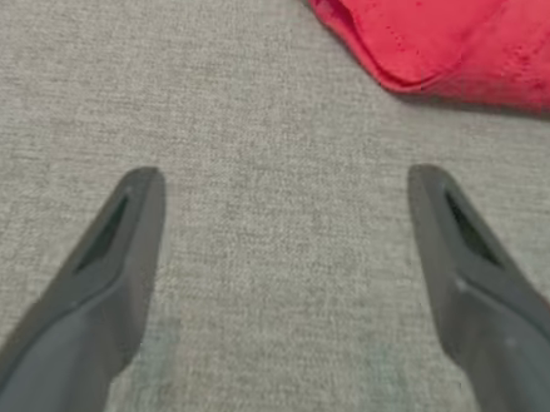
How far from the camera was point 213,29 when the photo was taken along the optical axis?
0.193 m

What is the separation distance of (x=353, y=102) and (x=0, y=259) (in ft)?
0.330

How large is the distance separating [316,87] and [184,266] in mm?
68

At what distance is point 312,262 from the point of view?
151mm

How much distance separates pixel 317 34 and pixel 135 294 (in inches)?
5.11

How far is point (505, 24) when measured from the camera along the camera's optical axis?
0.582 ft

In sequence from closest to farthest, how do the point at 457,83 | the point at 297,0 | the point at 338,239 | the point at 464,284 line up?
the point at 464,284 → the point at 338,239 → the point at 457,83 → the point at 297,0

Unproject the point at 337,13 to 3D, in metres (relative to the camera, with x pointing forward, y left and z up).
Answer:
(0.192, -0.020, 0.062)

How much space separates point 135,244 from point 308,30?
127 millimetres

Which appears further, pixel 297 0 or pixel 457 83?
pixel 297 0

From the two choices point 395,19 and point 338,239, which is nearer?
point 338,239

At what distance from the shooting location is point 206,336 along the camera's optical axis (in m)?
0.139

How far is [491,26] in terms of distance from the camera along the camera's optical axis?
17.8cm

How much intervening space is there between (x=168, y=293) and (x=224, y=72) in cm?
7.1

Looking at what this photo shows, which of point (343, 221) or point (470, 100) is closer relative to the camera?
point (343, 221)

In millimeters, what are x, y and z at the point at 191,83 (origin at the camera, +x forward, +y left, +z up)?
(178, 25, 36)

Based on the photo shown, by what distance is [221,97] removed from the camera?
6.92 inches

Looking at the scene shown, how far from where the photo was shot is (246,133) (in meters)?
0.170

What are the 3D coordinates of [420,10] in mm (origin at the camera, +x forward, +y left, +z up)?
(188, -46, 61)

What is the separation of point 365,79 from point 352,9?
0.023m

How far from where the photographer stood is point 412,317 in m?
0.146

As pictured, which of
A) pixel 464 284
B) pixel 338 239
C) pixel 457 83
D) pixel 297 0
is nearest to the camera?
pixel 464 284

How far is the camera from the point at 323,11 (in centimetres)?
19.6
